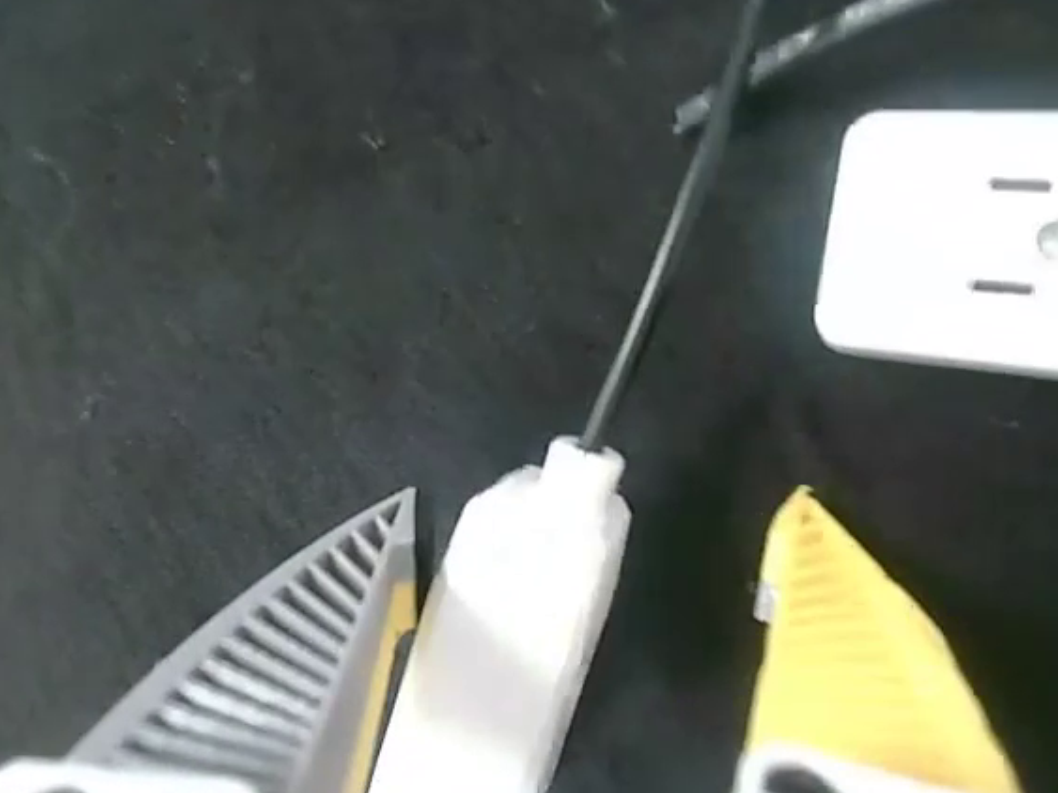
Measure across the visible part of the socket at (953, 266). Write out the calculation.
Physical span ≈ 3.0 cm
Edges: (953, 109), (953, 365)
Apparent span = 365 - 109 = 256 px
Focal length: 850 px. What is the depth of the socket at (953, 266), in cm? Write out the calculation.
Depth = focal length · physical span / apparent span = 850 · 3.0 / 256 = 10.0 cm
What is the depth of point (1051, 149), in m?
0.10
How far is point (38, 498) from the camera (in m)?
0.17
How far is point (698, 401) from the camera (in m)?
0.13
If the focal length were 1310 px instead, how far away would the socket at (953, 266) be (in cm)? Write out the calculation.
Depth = focal length · physical span / apparent span = 1310 · 3.0 / 256 = 15.4 cm
